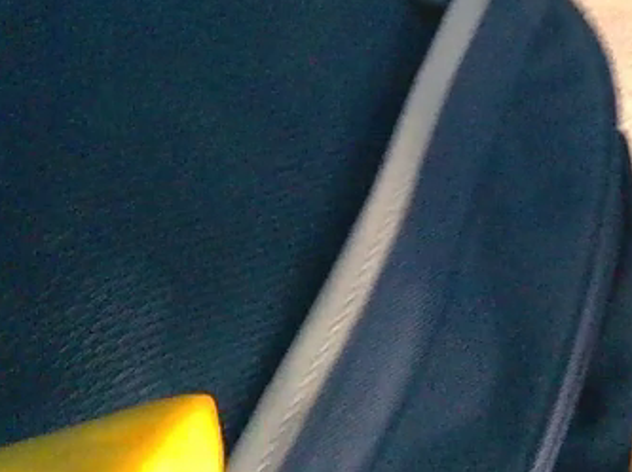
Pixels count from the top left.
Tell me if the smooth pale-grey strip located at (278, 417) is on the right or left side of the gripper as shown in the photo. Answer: left
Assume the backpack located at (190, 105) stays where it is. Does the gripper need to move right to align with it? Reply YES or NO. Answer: NO
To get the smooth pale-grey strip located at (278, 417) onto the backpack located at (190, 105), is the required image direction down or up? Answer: up
